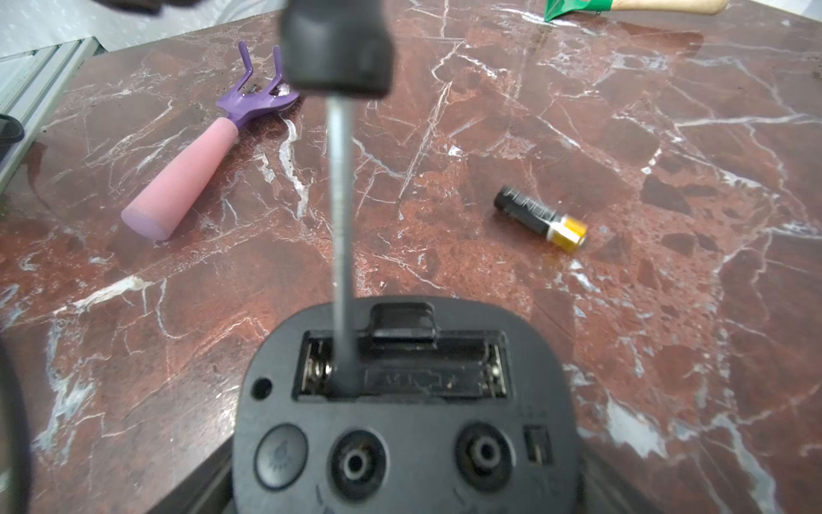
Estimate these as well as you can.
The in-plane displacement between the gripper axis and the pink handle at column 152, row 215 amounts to 152 millimetres left and 32 millimetres up.
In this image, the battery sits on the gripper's right.
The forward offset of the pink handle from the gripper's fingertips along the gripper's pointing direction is 103 millimetres.
